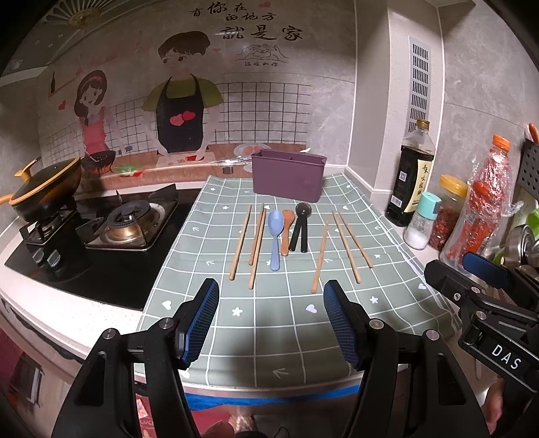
the purple divided holder width estimate: 0.181 m.
closer one (the purple divided holder, the blue spoon): The blue spoon.
